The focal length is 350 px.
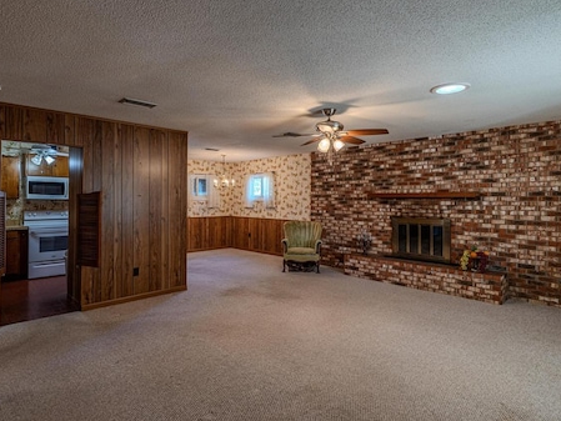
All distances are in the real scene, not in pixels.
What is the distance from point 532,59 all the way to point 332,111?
75.2 inches

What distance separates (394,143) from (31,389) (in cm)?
596

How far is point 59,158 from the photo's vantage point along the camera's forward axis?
253 inches

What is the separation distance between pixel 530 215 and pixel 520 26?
3.73 m

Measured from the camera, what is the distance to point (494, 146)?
5.28 metres

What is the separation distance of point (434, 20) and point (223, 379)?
2839mm

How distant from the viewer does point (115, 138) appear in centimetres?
467

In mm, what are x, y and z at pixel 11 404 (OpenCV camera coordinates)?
(-1829, 1315, 2403)

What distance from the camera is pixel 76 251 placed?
14.8 feet

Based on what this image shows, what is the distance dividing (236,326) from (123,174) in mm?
2581

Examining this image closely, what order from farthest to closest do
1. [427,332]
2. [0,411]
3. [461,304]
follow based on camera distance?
1. [461,304]
2. [427,332]
3. [0,411]

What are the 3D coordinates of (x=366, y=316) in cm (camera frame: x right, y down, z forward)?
(102, 126, 430)

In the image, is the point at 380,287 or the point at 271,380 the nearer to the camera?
the point at 271,380

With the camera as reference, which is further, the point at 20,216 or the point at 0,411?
the point at 20,216

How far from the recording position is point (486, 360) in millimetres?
3198

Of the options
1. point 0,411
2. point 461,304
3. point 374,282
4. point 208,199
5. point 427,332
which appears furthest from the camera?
point 208,199

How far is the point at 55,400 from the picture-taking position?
245 cm

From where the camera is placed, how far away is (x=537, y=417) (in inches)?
93.9

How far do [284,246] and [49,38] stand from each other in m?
5.28

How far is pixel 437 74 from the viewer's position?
114 inches

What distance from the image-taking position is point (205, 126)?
499 centimetres

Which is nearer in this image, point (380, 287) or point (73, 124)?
point (73, 124)

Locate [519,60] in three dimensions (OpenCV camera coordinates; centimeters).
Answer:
(174, -110, 261)
